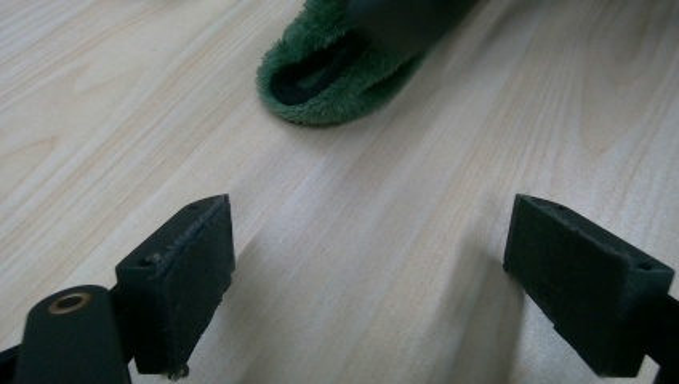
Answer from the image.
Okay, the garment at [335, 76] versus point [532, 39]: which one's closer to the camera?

The garment at [335, 76], I think.

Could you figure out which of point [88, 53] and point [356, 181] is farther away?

Point [88, 53], by depth.

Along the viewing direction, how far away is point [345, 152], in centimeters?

12.3 cm.

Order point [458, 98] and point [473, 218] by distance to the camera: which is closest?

point [473, 218]

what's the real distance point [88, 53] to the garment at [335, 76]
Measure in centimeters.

Roughly 11.4 cm in a straight line.

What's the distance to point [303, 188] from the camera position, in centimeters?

Approximately 11.7 cm.

